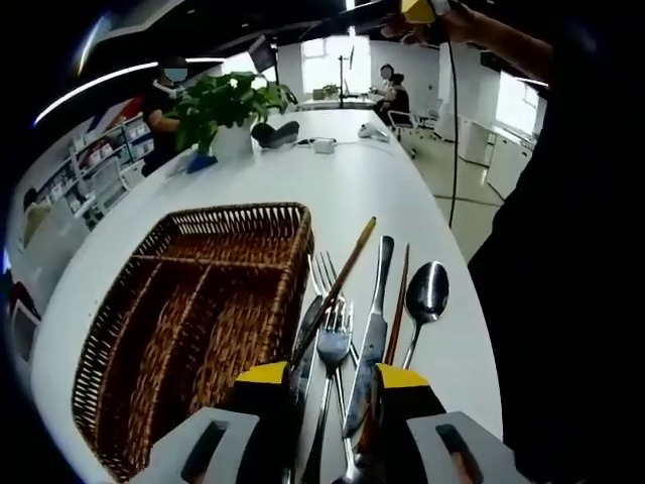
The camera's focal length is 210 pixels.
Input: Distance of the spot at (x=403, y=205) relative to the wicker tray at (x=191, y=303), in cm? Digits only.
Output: 31.8
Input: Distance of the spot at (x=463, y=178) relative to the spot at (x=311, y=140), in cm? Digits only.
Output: 227.4
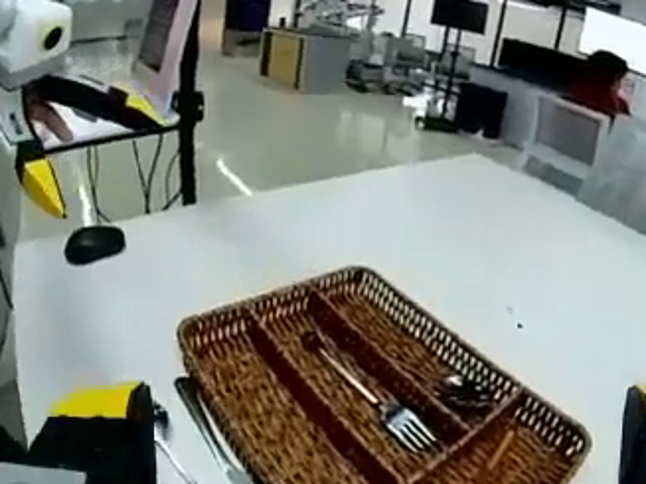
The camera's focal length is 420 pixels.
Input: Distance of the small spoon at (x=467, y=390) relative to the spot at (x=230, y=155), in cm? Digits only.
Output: 313.0
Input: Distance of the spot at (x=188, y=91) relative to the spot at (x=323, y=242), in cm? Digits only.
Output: 42.6
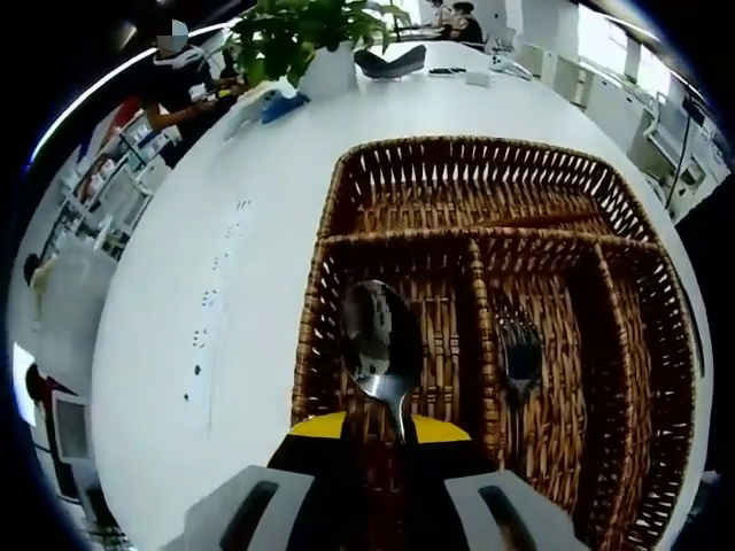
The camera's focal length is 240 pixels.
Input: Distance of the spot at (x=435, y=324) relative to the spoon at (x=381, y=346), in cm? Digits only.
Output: 5.0
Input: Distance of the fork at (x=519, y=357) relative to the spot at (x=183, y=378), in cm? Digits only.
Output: 28.5
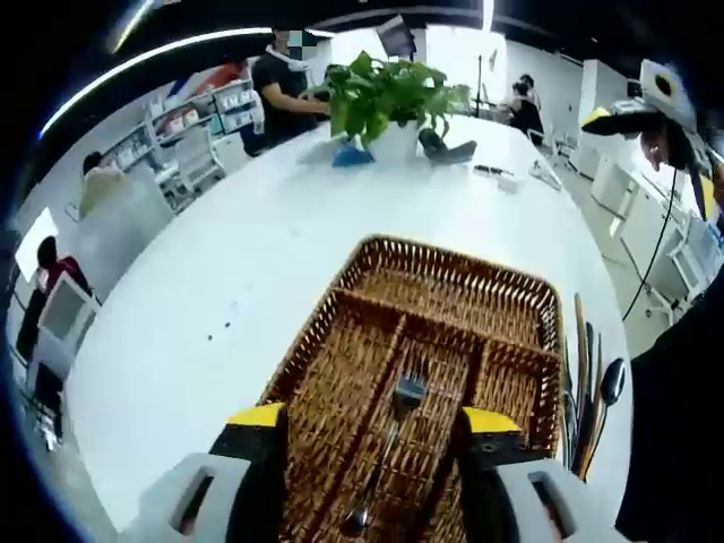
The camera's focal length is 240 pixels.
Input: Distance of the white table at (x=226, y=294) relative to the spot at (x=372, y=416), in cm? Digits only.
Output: 28.8
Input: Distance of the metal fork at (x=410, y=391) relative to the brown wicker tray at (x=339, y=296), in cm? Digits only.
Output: 12.3
